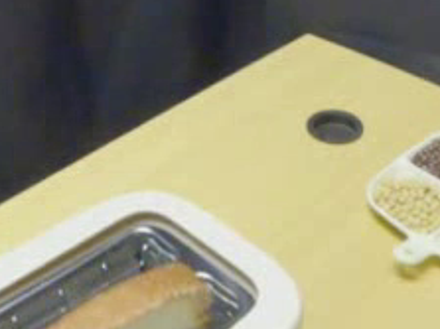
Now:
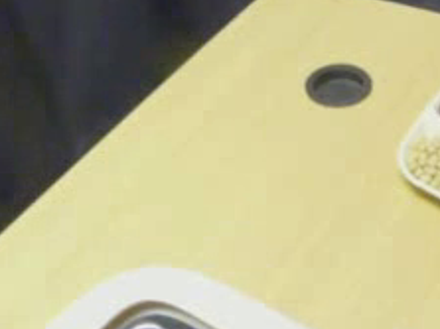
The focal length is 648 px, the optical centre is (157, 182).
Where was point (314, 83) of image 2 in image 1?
[315, 122]
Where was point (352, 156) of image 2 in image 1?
[330, 181]
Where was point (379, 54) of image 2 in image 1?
[376, 108]
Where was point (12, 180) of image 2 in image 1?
[35, 161]
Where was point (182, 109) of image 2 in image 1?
[200, 122]
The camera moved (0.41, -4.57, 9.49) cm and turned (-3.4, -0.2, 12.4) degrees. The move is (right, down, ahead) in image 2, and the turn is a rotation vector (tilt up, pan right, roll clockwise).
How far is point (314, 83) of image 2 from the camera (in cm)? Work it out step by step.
Match in image 1: (315, 122)
Lens distortion: too large to triangulate
Depth by eye ≈ 55.9 cm
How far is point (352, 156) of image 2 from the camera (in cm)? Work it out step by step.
Match in image 1: (330, 181)
Lens distortion: too large to triangulate
Depth by eye ≈ 48.1 cm
